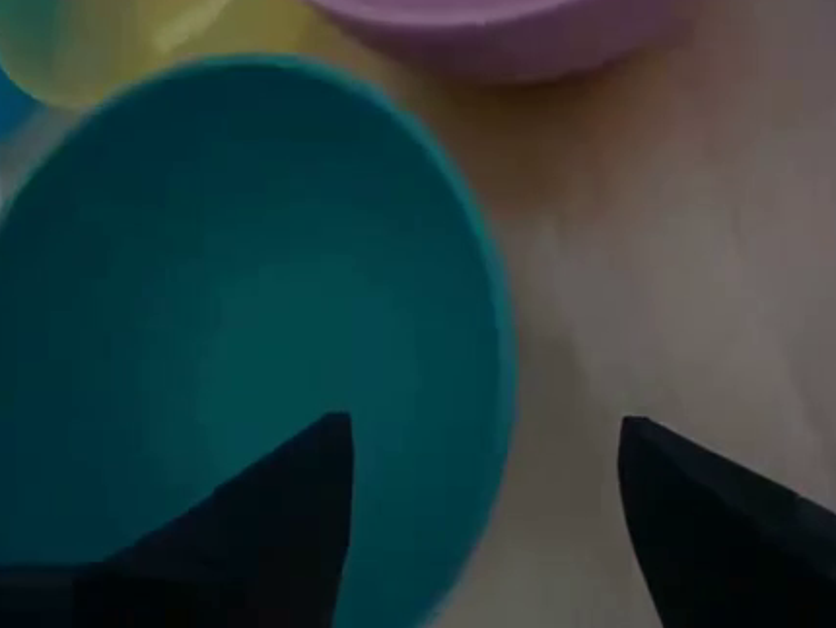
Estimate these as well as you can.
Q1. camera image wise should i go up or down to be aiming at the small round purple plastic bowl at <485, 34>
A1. Up

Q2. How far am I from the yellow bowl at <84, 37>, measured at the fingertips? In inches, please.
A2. 10.4 inches

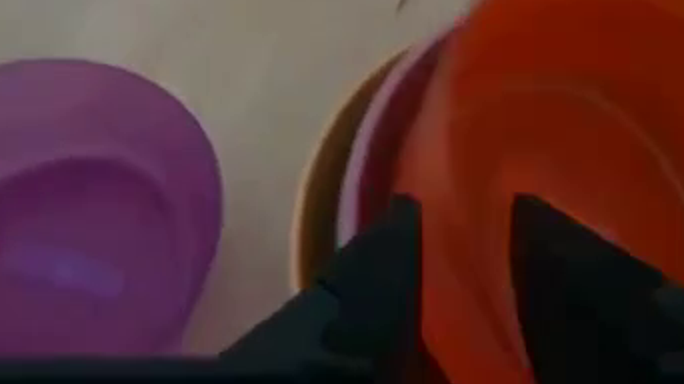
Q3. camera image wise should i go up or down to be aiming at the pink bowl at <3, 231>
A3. Down

